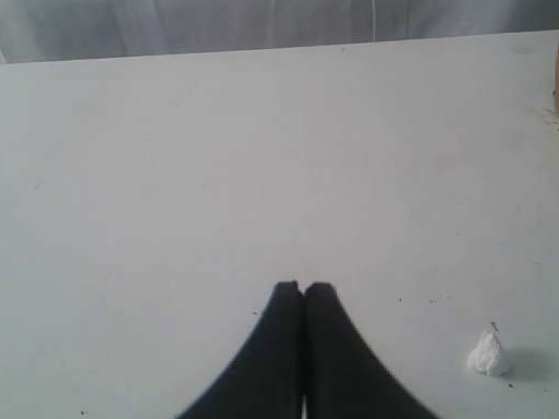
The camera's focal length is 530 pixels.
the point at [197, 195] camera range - 0.445 m.
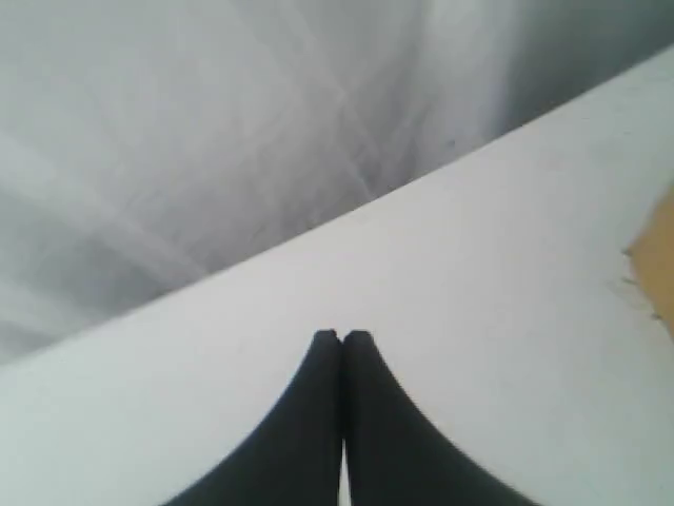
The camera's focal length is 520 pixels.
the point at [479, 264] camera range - 0.528 m.
